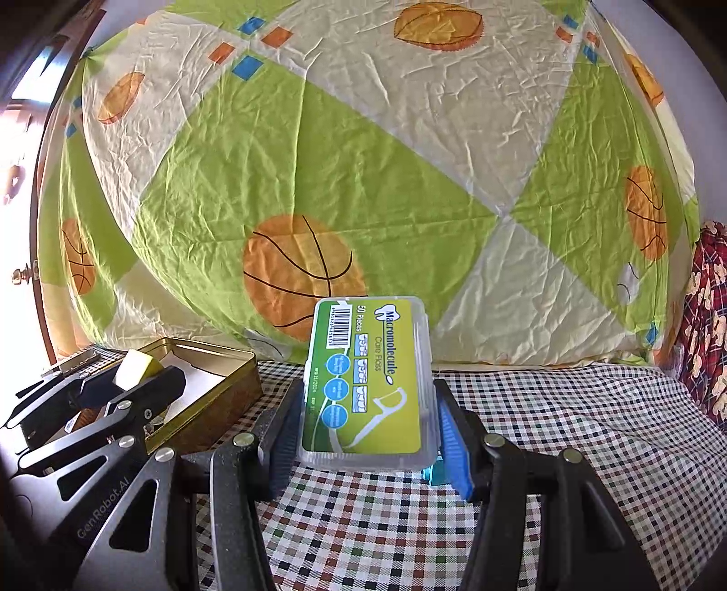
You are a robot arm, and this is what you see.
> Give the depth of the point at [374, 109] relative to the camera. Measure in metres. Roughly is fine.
Around 0.26m
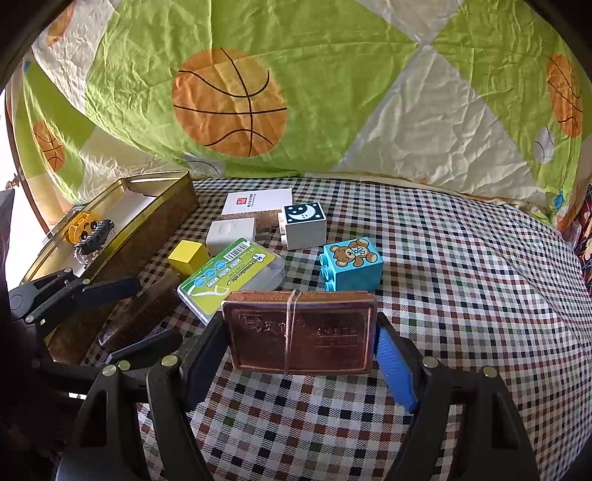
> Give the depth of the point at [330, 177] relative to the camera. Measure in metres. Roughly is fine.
Around 0.31m
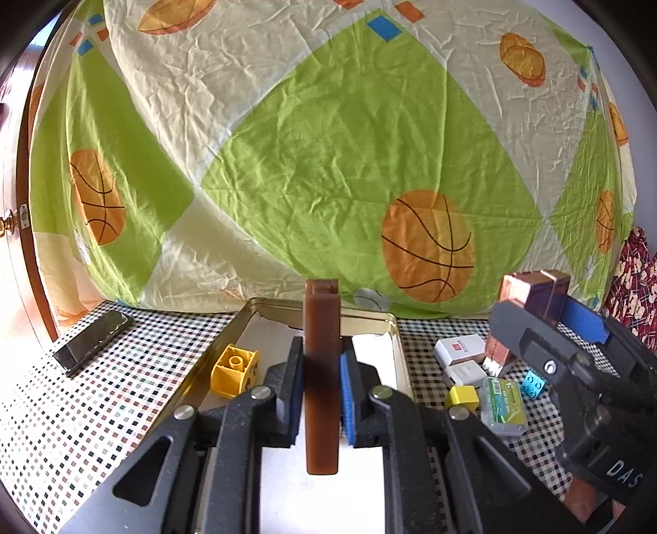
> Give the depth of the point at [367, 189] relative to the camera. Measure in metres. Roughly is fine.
Around 0.28m
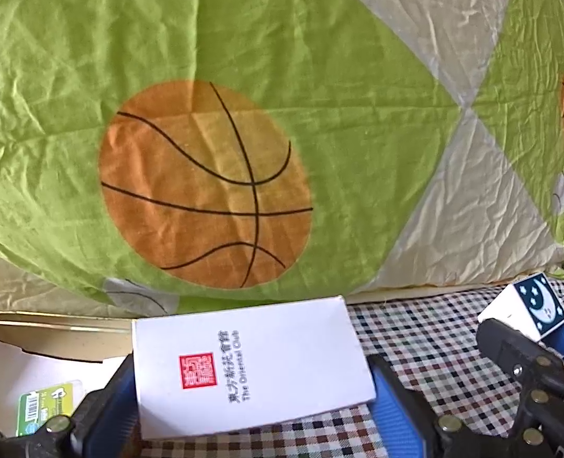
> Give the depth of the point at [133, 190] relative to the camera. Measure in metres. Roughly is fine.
Around 0.20m
